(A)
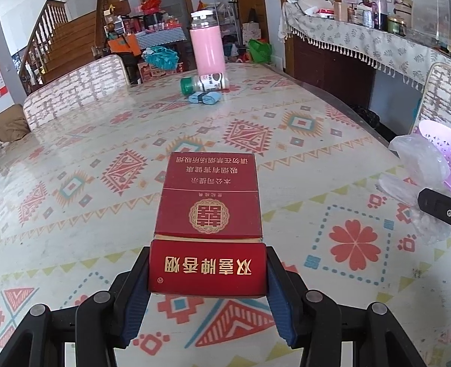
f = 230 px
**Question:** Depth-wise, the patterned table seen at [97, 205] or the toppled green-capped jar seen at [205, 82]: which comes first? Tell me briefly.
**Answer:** The nearer one is the patterned table.

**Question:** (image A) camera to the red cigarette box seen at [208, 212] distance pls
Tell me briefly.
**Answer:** 0.119 meters, roughly.

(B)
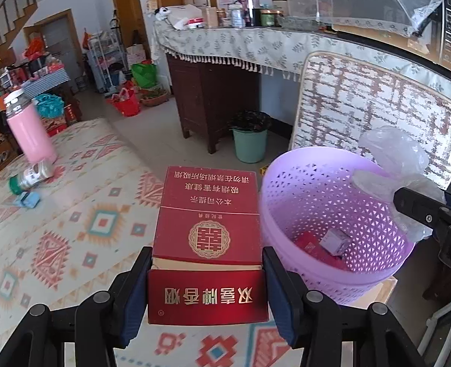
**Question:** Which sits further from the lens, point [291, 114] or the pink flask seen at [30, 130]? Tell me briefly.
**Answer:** Point [291, 114] is further.

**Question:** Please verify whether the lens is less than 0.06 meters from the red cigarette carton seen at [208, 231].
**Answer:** No

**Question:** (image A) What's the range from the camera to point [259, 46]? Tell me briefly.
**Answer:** Its depth is about 2.595 meters.

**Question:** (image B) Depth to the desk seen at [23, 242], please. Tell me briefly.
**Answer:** About 0.244 meters from the camera.

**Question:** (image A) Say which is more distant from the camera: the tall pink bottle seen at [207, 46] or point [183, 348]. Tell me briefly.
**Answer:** The tall pink bottle seen at [207, 46] is the more distant one.

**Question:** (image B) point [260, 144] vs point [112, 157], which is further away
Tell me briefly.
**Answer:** Point [260, 144] is deeper.

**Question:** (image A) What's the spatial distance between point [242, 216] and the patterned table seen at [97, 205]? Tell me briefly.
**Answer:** Approximately 0.225 meters.

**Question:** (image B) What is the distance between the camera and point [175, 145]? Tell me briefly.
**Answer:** Point [175, 145] sits about 1.816 meters away.

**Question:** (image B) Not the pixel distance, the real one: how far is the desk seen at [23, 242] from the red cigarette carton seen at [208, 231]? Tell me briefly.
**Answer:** The distance is about 0.334 meters.

